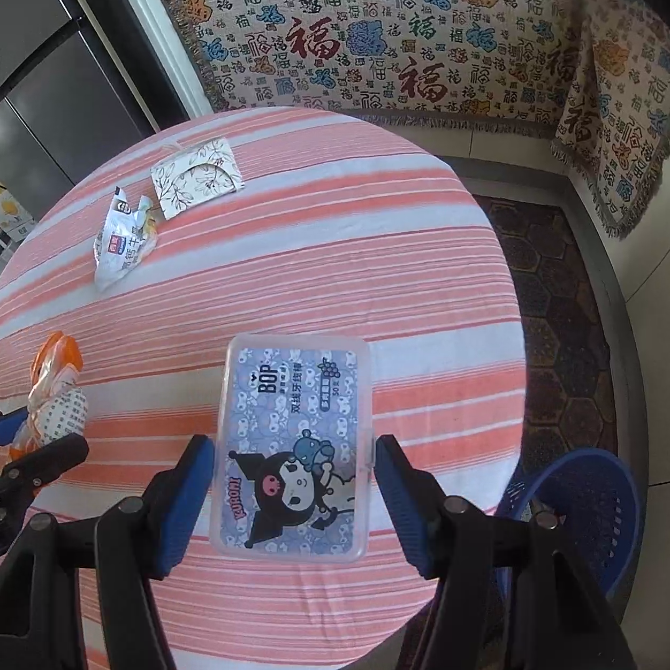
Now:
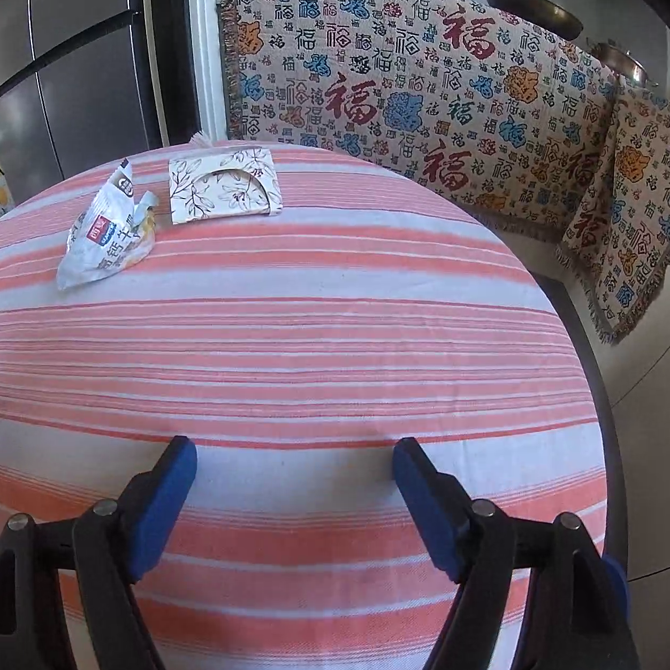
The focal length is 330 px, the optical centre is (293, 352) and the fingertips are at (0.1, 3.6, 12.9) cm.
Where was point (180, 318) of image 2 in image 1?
[184, 289]
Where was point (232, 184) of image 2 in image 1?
[203, 175]
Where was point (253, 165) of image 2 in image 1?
[214, 156]
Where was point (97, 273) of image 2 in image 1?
[122, 272]
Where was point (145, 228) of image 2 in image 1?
[147, 230]
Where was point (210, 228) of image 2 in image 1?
[195, 213]
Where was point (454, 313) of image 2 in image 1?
[377, 245]
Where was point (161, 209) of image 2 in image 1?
[156, 207]
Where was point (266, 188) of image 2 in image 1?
[228, 172]
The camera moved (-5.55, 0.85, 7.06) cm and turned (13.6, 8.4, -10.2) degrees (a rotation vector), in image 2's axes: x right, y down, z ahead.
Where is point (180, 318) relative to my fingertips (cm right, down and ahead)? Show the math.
In image 1: (184, 289)
Lens distortion: small
Without the rotation = (184, 289) rotated by (-13.6, -8.4, 10.2) degrees = (137, 343)
Parallax in x = 137 − 180 = -43 px
Pixels from centre = 137 − 293 = -156 px
Depth = (focal length × move right − pixels from centre × move ahead) / parallax = (330 × (-5.55) − (-156) × 7.06) / (-43) = (-1831.5 − (-1101.36)) / (-43) = -730.14 / (-43) = 17.0 cm
Right of the camera ≈ -6.1 cm
Down from the camera ≈ -1.9 cm
Offset = (right, down, depth) − fingertips = (-6.1, -1.9, 17.0) − (0.1, 3.6, 12.9) = (-6.2, -5.5, 4.1) cm
If I closed now, would that point be between the fingertips? no
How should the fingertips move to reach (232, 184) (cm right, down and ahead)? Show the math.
In image 1: (203, 175)
Lens distortion: too large to triangulate
Depth by eye ≈ 21.5 cm
Right of the camera ≈ -4.4 cm
Down from the camera ≈ -12.3 cm
Offset = (right, down, depth) − fingertips = (-4.4, -12.3, 21.5) − (0.1, 3.6, 12.9) = (-4.5, -15.9, 8.6) cm
If I closed now, would that point be between the fingertips? no
